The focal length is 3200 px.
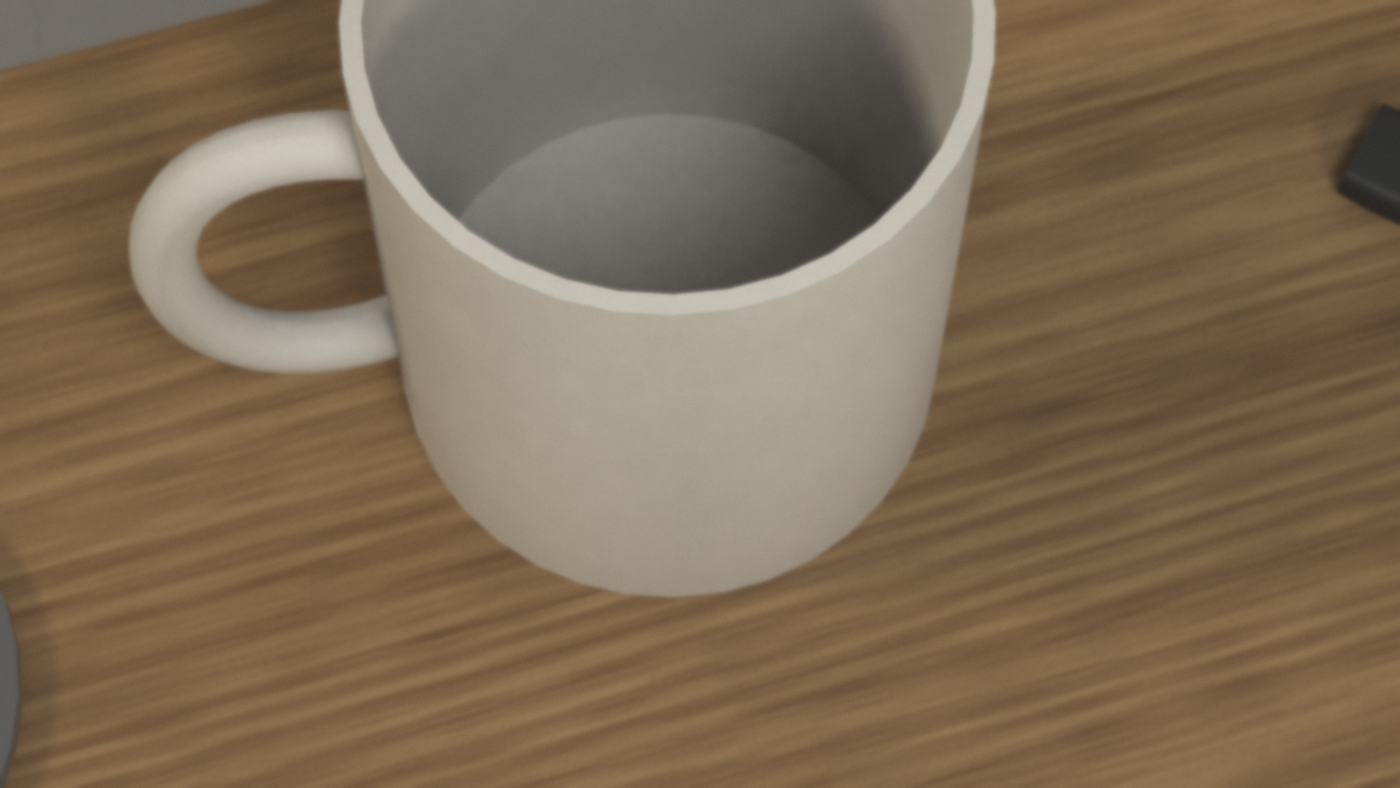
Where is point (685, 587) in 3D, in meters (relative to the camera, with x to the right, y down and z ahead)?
(-0.002, 0.032, 0.521)

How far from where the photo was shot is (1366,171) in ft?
1.796

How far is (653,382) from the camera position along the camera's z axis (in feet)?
1.458

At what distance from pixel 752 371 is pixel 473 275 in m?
0.042

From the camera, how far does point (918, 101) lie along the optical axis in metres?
0.498

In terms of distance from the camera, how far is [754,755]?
51.4 cm

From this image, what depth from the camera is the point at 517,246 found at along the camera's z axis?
1.789 ft

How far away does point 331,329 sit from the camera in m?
0.510

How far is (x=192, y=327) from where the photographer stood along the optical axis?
0.489m

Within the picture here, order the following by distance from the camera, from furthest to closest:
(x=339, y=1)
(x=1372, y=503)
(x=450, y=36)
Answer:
(x=339, y=1) > (x=1372, y=503) > (x=450, y=36)

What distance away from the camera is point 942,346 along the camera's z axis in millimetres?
543

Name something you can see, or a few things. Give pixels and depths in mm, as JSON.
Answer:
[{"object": "mug", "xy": [627, 200], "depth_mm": 549}]

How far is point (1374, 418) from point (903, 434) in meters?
0.084

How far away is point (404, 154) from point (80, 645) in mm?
98

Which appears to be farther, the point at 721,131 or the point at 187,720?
the point at 721,131

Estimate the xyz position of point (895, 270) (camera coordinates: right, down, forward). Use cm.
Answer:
(2.7, -1.7, 44.1)

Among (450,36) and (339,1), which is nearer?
(450,36)

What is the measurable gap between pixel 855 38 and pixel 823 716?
4.29 inches
